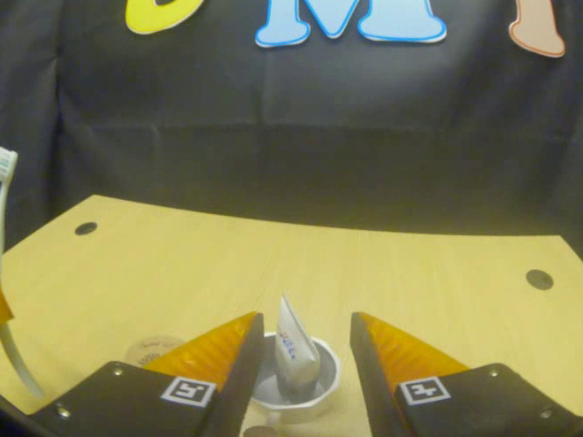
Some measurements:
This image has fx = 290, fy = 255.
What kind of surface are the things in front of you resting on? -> A light wooden tabletop
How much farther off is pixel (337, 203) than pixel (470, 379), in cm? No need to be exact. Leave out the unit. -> 49
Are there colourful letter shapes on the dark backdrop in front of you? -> Yes, parts of several colourful letters are visible along the top of the backdrop.
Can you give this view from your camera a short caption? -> A gripper's open fingers frame a tube standing in a cup on a table.
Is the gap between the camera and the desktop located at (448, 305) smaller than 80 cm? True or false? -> true
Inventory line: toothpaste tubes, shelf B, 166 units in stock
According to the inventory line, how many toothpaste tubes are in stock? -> The inventory line lists 166 units in stock.
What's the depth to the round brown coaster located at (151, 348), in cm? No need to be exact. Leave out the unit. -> 26
